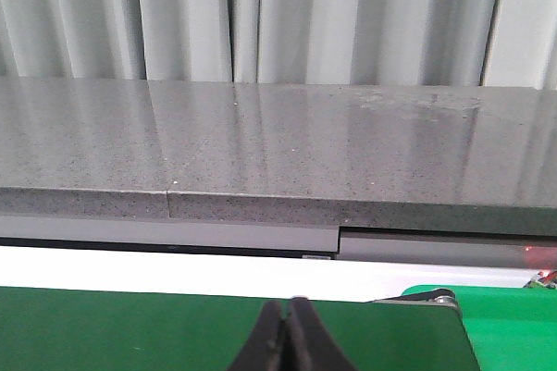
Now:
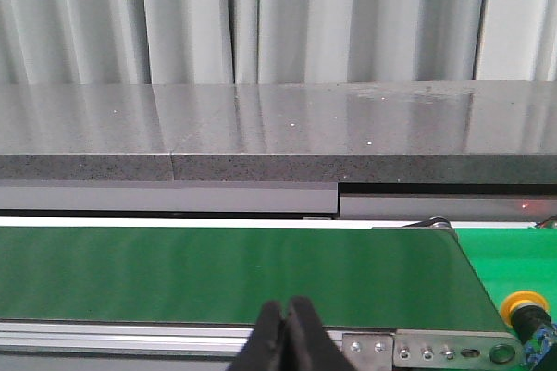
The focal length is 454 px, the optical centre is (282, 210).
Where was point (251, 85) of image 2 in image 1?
[250, 85]
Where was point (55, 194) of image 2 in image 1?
[47, 226]
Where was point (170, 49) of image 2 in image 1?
[166, 43]
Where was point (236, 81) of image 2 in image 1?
[235, 79]
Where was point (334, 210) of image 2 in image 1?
[334, 249]
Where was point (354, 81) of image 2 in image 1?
[358, 83]
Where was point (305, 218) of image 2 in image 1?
[304, 257]
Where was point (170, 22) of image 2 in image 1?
[166, 15]
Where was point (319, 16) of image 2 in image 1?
[323, 12]
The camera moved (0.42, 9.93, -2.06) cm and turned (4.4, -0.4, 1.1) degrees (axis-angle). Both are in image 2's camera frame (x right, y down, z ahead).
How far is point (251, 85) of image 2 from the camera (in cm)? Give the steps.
Match in image 1: (250, 85)
Lens distortion: small
With the camera's turn undone = (250, 85) rotated by (-4.4, 0.4, -1.1) degrees = (252, 122)
Parallax in y = 122 - 85 = 37 px
Pixels from centre = 122 - 210 = -88 px
Depth = (focal length · move down - pixels from centre · move ahead) / parallax = (454 · 9.93 - (-88) · (-2.06)) / 37 = (4508.22 - 181.28) / 37 = 4326.94 / 37 = 116.9 cm
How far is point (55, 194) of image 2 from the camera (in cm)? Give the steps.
Match in image 1: (47, 226)
Lens distortion: small
With the camera's turn undone = (47, 226) rotated by (-4.4, 0.4, -1.1) degrees = (50, 265)
Parallax in y = 265 - 194 = 71 px
Pixels from centre = 265 - 210 = 55 px
Depth = (focal length · move down - pixels from centre · move ahead) / parallax = (454 · 9.93 - 55 · (-2.06)) / 71 = (4508.22 - (-113.3)) / 71 = 4621.52 / 71 = 65.1 cm
